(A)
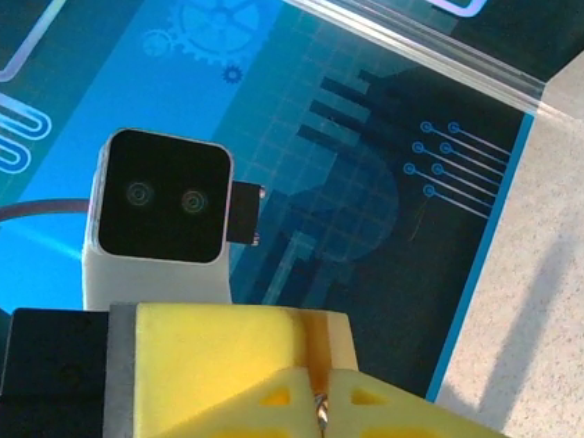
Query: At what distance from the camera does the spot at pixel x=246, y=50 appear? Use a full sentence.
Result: The camera depth at the spot at pixel x=246, y=50 is 32.2 in.
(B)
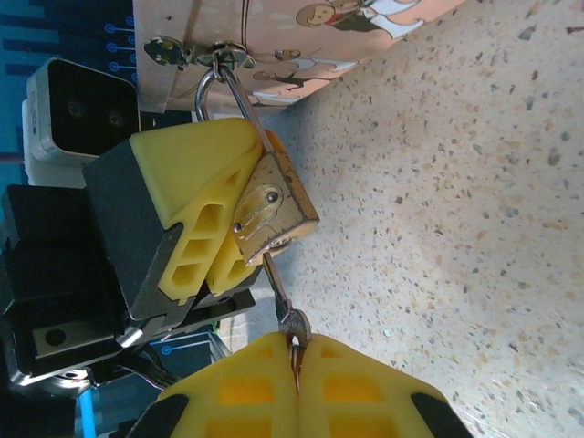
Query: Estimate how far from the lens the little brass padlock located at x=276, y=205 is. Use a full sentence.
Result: The little brass padlock located at x=276, y=205 appears at a camera distance of 4.2 in.
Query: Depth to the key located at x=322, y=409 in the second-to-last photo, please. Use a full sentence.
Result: The distance between the lens and the key located at x=322, y=409 in the second-to-last photo is 3.1 in.
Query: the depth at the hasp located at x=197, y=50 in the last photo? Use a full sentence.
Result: Looking through the camera, the hasp located at x=197, y=50 in the last photo is about 5.0 in away.
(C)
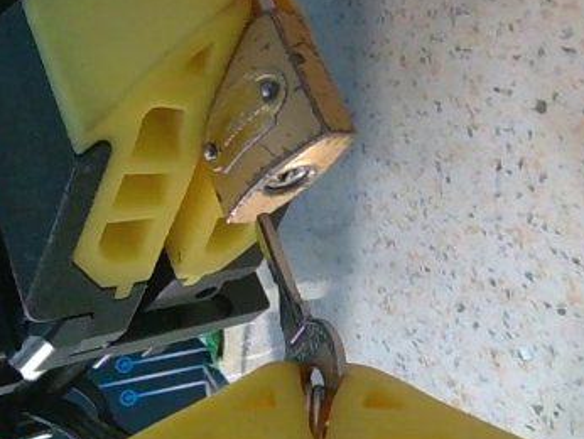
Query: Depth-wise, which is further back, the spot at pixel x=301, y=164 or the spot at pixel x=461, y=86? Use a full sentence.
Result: Between the spot at pixel x=461, y=86 and the spot at pixel x=301, y=164, the one that lies farther from the camera is the spot at pixel x=461, y=86.
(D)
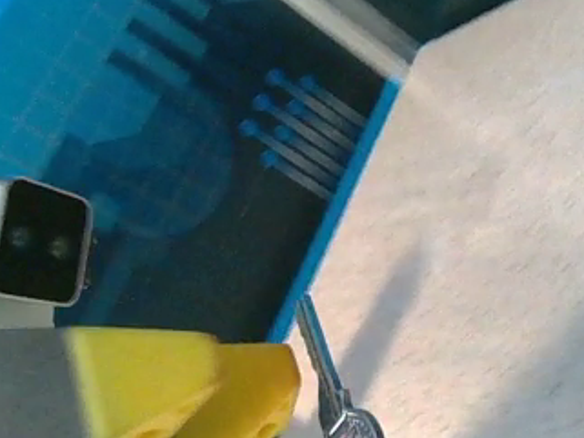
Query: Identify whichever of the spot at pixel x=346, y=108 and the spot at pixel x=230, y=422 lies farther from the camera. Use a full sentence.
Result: Given the spot at pixel x=346, y=108 and the spot at pixel x=230, y=422, the farther one from the lens is the spot at pixel x=346, y=108.
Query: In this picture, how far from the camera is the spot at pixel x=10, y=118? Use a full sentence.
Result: Measured from the camera, the spot at pixel x=10, y=118 is 29.2 in away.
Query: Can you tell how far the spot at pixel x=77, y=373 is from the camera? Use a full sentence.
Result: From the viewpoint of this photo, the spot at pixel x=77, y=373 is 7.3 in away.
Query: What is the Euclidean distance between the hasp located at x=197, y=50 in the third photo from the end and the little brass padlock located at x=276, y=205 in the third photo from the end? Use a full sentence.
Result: The distance from the hasp located at x=197, y=50 in the third photo from the end to the little brass padlock located at x=276, y=205 in the third photo from the end is 2.6 in.
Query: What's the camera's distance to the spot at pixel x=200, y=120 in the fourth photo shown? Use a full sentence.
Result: The spot at pixel x=200, y=120 in the fourth photo shown appears at a camera distance of 32.4 in.
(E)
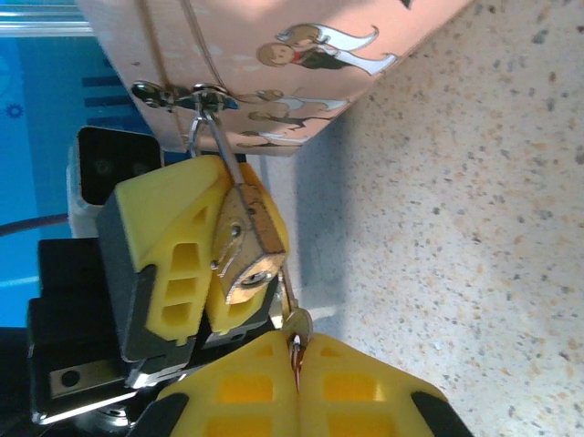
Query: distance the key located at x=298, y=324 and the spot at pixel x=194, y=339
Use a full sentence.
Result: The spot at pixel x=194, y=339 lies at a distance from the key located at x=298, y=324 of about 2.3 in.
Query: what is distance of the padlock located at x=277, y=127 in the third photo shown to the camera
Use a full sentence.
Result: The distance from the camera to the padlock located at x=277, y=127 in the third photo shown comes out to 4.2 in.
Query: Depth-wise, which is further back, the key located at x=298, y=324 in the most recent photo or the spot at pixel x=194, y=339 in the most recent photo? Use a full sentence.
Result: Measured from the camera, the farther of the key located at x=298, y=324 in the most recent photo and the spot at pixel x=194, y=339 in the most recent photo is the spot at pixel x=194, y=339 in the most recent photo.
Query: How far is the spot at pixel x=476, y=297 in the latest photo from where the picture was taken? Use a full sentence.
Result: The spot at pixel x=476, y=297 in the latest photo has a depth from the camera of 5.2 in.
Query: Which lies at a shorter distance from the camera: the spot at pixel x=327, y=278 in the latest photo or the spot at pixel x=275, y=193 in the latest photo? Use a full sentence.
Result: Measured from the camera, the closer of the spot at pixel x=327, y=278 in the latest photo and the spot at pixel x=275, y=193 in the latest photo is the spot at pixel x=327, y=278 in the latest photo.
